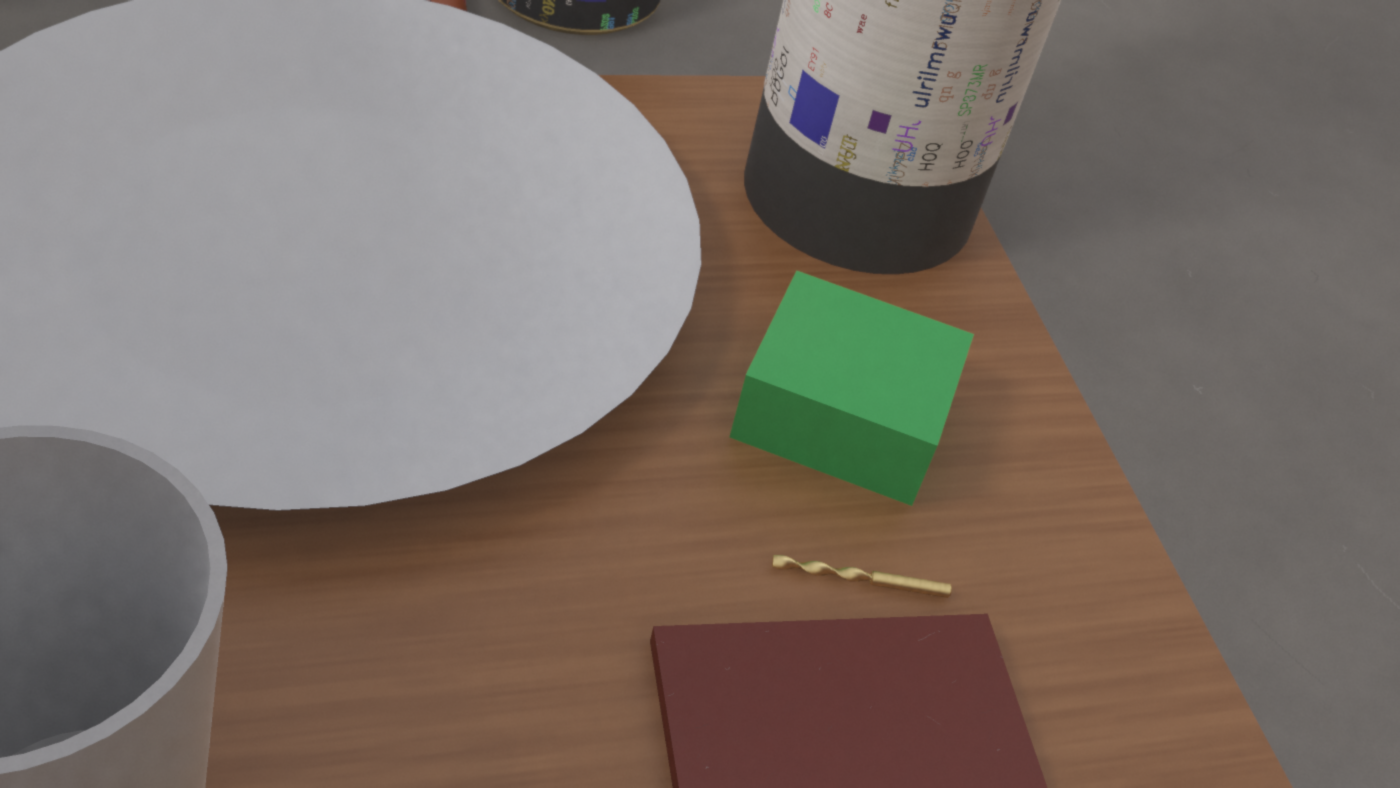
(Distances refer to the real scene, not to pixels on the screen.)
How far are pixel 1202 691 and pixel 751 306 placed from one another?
18.8 cm

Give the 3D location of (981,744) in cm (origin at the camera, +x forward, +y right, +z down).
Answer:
(38.2, 7.3, 9.2)

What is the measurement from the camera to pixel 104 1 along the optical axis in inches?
21.90

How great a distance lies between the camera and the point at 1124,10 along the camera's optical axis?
68.1cm

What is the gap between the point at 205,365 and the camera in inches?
17.03

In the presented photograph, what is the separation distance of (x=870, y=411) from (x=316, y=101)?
23.8 cm

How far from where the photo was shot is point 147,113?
0.503 meters

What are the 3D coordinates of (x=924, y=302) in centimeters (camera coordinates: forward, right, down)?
(51.2, 7.9, -3.2)

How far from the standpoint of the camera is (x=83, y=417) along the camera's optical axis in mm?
398

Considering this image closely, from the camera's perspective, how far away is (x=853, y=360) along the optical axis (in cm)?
44.5

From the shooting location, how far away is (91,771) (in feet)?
0.837

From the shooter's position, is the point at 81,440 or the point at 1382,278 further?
the point at 1382,278

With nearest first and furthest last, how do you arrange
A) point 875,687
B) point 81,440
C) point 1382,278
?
point 81,440 < point 875,687 < point 1382,278

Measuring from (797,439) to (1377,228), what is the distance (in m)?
0.297

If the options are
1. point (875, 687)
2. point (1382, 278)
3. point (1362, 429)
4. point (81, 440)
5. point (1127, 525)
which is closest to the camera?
point (81, 440)

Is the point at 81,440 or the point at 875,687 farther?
the point at 875,687

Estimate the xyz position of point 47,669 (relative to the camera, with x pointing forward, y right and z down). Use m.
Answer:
(0.331, -0.148, 0.062)

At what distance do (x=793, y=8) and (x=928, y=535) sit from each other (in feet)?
0.582

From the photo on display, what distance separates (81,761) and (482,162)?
30.7cm

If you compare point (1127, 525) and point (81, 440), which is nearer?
point (81, 440)

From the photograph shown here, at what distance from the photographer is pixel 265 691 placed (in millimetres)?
367

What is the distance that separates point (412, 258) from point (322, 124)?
0.251ft

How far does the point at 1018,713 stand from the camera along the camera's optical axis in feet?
1.282
